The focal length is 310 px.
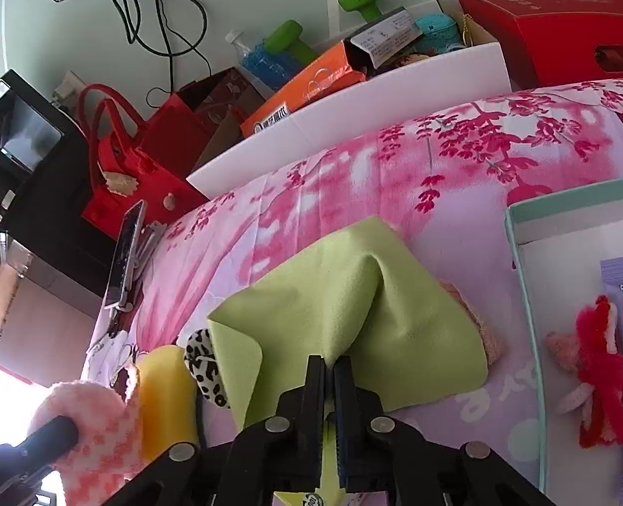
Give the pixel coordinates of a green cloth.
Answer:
(369, 311)

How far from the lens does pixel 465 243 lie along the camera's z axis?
156mm

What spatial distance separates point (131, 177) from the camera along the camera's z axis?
17.43 inches

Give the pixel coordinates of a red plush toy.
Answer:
(599, 371)

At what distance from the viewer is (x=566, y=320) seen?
0.329ft

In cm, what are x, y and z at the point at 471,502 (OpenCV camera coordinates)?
(3.5, 5.3, 4.3)

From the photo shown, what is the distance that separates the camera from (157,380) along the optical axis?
19.3 centimetres

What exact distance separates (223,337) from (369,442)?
3.86 inches

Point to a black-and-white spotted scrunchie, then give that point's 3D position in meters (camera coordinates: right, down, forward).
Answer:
(205, 371), at (-0.057, 0.062, 0.148)

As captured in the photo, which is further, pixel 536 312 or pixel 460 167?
pixel 460 167

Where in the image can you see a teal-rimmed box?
[517, 251]

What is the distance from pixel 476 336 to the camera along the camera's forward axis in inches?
4.28

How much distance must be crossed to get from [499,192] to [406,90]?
0.15 m

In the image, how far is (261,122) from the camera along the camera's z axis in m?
0.38

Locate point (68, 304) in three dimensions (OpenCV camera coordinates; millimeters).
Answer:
(-748, 134, 715)

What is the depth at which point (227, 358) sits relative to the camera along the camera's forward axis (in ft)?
0.45

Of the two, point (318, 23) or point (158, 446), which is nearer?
point (158, 446)

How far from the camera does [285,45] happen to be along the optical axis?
1.427 ft

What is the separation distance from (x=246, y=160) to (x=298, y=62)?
26.9 centimetres

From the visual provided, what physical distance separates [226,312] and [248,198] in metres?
0.19

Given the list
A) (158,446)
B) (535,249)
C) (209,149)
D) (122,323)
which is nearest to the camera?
(535,249)
